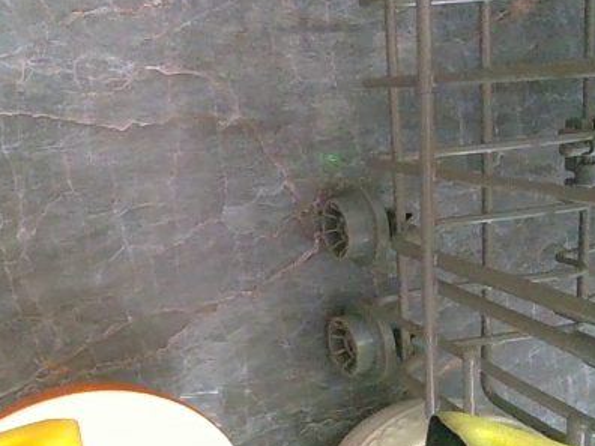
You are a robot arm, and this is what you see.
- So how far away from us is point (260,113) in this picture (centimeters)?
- 24.6 cm
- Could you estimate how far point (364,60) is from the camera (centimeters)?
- 26.3 cm
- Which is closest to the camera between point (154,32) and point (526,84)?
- point (154,32)
